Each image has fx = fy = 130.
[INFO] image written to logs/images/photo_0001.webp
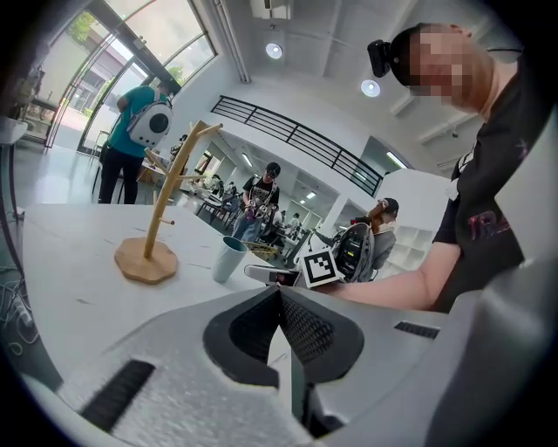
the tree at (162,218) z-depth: 0.225 meters
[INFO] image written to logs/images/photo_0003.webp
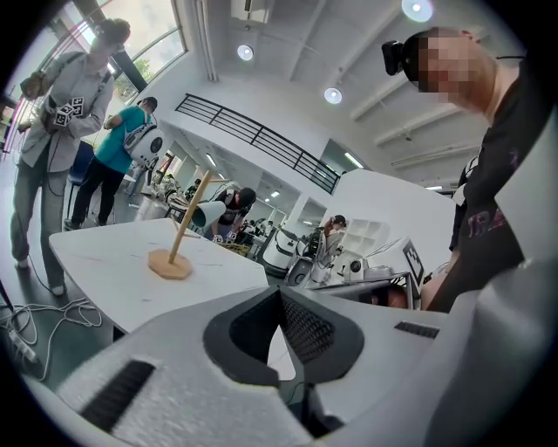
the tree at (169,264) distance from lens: 0.350 meters
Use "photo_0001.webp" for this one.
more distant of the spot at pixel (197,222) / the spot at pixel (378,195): the spot at pixel (378,195)
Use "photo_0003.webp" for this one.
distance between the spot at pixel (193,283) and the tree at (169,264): 0.106 meters
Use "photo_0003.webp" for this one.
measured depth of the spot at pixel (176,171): 4.587 meters
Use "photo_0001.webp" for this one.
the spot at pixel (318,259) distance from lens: 0.244 meters
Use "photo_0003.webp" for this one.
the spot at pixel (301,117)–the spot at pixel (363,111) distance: 2.031 meters
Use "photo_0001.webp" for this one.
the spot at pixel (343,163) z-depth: 3.282 meters
